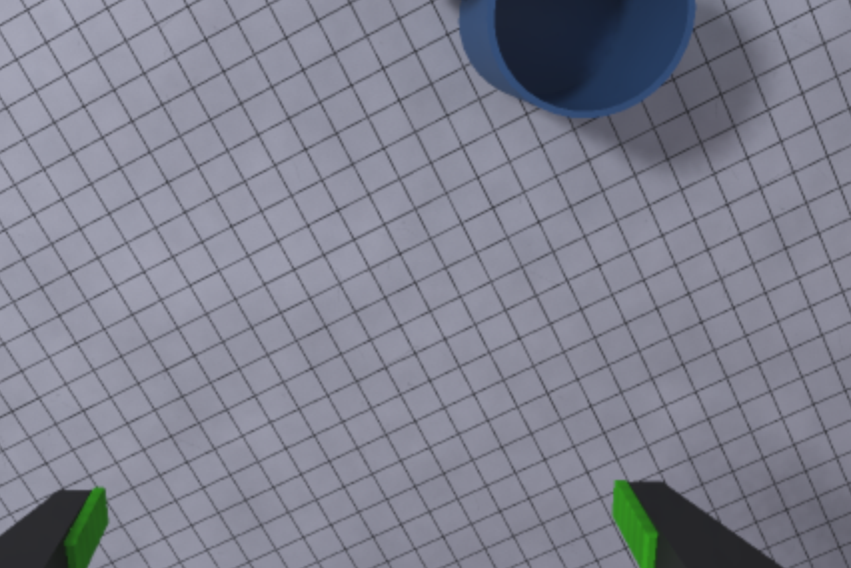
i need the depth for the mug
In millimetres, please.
403mm.
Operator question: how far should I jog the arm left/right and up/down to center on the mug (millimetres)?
112mm right, 84mm up.
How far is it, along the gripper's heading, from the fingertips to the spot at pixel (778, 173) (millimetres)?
299mm.
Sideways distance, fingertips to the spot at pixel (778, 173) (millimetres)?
229mm right.
